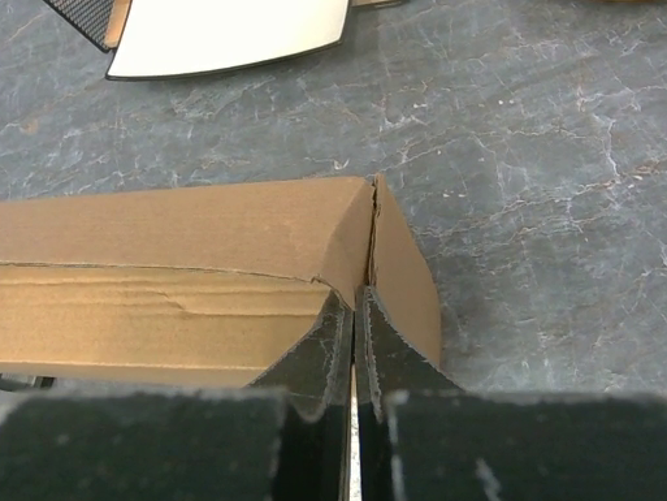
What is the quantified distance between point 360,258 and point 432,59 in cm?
27.3

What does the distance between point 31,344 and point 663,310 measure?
0.314m

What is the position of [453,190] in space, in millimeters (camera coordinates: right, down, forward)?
(81, -41, 340)

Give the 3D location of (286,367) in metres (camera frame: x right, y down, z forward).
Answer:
(-0.008, 0.020, 0.090)

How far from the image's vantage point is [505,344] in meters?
0.304

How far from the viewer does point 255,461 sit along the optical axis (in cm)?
3.2

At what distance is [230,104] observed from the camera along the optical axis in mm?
426

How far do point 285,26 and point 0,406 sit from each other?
376 mm

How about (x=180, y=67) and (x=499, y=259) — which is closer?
(x=499, y=259)

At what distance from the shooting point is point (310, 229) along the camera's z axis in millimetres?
142

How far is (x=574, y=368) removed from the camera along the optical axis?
288 mm

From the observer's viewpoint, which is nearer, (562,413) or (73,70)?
(562,413)

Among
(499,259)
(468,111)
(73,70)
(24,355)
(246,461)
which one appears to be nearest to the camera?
(246,461)

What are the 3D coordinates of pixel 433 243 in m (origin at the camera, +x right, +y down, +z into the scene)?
(0.067, -0.004, 0.336)

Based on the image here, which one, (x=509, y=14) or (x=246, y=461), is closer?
(x=246, y=461)

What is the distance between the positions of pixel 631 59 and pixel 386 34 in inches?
6.98

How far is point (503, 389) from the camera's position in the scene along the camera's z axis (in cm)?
29.8

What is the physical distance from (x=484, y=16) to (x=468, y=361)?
0.824 ft

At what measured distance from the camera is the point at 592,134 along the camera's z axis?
0.317 m

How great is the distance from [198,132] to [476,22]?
24.0cm

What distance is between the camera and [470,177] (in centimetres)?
33.9

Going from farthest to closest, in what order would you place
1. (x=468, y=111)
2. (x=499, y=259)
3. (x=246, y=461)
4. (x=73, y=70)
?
(x=73, y=70)
(x=468, y=111)
(x=499, y=259)
(x=246, y=461)

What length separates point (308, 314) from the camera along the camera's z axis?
17.5 centimetres
